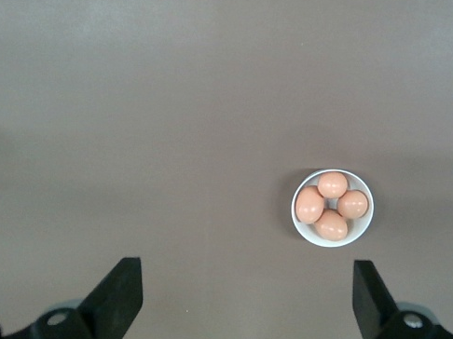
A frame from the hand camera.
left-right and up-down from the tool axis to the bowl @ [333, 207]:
10.2 cm to the right and 9.0 cm down
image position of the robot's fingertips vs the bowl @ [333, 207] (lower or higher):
lower
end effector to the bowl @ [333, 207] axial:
36.8 cm
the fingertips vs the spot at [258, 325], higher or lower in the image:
higher
